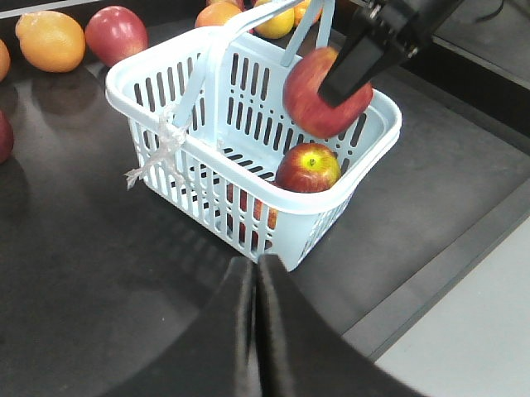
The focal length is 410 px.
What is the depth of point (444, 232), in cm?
49.8
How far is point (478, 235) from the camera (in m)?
0.412
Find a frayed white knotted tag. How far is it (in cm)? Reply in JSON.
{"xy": [170, 141], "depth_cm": 34.8}
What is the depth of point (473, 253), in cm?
39.6
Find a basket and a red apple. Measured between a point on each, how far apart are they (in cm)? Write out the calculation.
Basket: at (210, 88), depth ≈ 31.4 cm
Red apple: at (114, 32), depth ≈ 63.3 cm
Gap across the image ≈ 23.8 cm
Depth gap = 63.3 − 31.4 = 31.9 cm
Straight-line distance = √(gap across the image² + depth gap²) = √(23.8² + 31.9²) = 39.8 cm
